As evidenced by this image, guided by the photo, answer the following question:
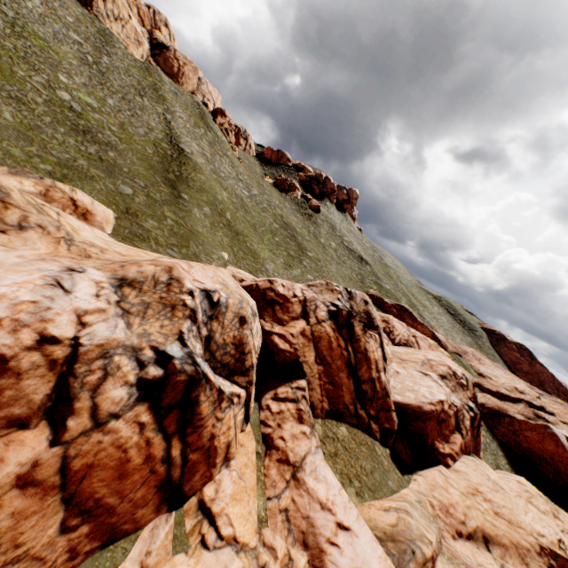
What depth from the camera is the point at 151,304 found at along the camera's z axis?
1130 cm

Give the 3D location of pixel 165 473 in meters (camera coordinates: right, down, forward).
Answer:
(-4.45, 7.11, 10.66)

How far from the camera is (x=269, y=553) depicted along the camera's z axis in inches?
470

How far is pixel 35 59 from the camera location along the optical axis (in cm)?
2808

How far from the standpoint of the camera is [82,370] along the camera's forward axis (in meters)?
8.66

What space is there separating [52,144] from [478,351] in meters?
75.9

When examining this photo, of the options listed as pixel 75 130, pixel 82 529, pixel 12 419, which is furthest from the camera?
pixel 75 130

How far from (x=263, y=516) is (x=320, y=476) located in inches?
154

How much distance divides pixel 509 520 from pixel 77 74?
58695 millimetres

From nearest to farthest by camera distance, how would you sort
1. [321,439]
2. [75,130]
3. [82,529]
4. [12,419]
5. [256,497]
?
[12,419], [82,529], [256,497], [321,439], [75,130]

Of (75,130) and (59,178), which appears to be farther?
(75,130)

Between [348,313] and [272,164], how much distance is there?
58.5 meters

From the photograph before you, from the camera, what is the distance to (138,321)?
1073 centimetres

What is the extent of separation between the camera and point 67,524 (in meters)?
8.32

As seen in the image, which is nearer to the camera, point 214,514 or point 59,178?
point 214,514

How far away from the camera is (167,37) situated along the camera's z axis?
69375mm

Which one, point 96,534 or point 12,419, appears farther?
point 96,534

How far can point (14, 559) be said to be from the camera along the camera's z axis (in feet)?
24.0

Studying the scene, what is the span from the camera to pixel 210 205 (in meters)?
33.4

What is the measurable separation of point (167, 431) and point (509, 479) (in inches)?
1306

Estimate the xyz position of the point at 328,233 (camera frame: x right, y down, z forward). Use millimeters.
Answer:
(9533, -10665, 60406)

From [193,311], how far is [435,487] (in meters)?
22.3

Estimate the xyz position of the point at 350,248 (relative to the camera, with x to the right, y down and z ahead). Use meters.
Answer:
(14.41, -7.64, 61.91)
